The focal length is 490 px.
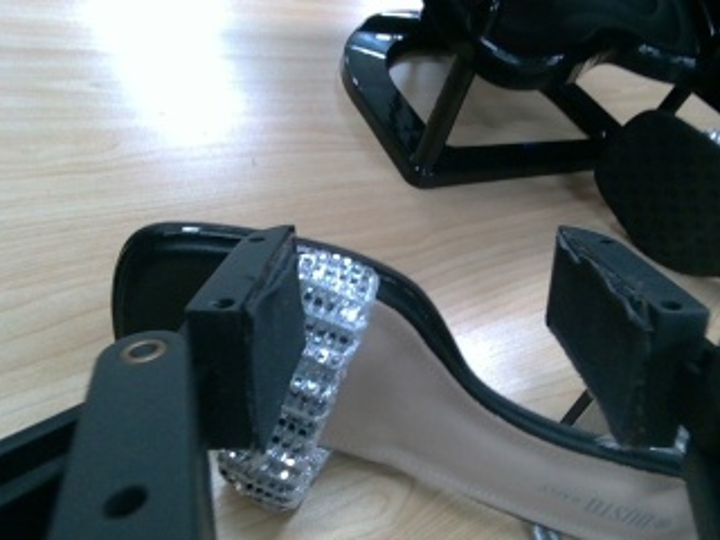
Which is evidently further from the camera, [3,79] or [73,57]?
[73,57]

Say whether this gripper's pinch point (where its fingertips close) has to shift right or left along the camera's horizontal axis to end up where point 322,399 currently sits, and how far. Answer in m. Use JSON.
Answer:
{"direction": "left", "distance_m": 0.023}

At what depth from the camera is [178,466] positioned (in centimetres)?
5.4

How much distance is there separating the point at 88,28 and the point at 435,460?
376 mm

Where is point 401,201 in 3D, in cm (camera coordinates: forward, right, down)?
(32.7, 2.8, -4.6)

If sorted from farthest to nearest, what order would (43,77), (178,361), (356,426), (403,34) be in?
(403,34) > (43,77) > (356,426) > (178,361)

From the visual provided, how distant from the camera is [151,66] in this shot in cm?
35.3

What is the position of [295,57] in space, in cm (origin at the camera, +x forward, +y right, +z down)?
(41.1, -5.3, -17.7)

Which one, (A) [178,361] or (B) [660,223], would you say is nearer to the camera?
(A) [178,361]

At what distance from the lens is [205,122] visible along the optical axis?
0.33 metres

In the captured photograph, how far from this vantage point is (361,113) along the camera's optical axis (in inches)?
14.92

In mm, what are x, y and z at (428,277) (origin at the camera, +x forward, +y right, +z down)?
(289, 41, 5)

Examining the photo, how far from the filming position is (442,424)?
0.17m

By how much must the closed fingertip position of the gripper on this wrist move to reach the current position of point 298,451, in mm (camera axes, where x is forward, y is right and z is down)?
(49, -32, 62)

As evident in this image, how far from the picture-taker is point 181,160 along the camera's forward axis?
300 millimetres

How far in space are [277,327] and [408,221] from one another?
0.23 metres

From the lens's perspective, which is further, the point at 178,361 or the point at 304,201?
the point at 304,201

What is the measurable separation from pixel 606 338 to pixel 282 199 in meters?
0.24

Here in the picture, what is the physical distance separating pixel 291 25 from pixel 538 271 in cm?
31.1

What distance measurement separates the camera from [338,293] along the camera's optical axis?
134 mm

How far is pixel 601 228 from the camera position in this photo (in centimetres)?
36.6

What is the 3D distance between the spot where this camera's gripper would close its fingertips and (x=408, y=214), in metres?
0.22

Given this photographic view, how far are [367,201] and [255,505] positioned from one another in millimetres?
191

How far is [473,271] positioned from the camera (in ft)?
0.99

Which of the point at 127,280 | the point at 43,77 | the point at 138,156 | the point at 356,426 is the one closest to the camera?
the point at 127,280

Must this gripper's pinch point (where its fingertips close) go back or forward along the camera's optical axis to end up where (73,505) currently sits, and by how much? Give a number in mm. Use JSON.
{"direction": "back", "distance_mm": 57}

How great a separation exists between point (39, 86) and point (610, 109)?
1.670 feet
